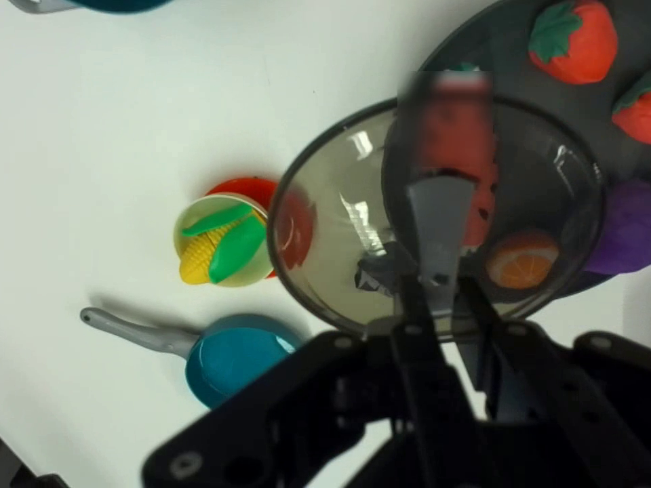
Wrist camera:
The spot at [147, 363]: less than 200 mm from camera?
no
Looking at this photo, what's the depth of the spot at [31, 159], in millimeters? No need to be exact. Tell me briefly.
393 mm.
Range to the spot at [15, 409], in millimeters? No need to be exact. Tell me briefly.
It's roughly 531 mm from the lens.
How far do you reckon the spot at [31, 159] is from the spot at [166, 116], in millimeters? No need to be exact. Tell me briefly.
The distance is about 113 mm.
